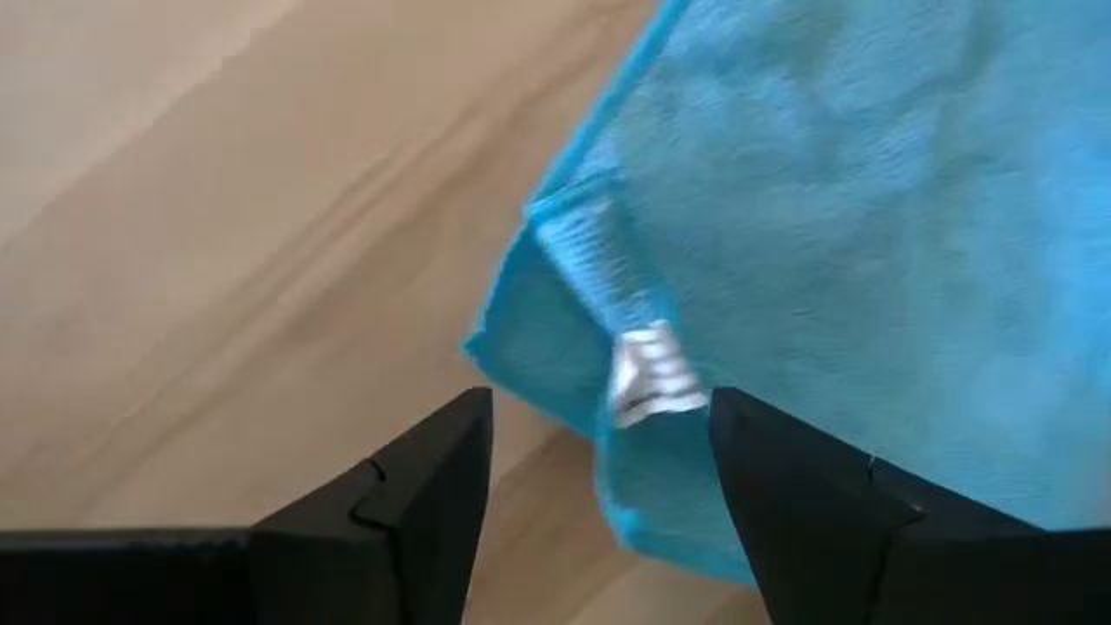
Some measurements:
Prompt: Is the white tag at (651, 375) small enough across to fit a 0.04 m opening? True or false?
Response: true

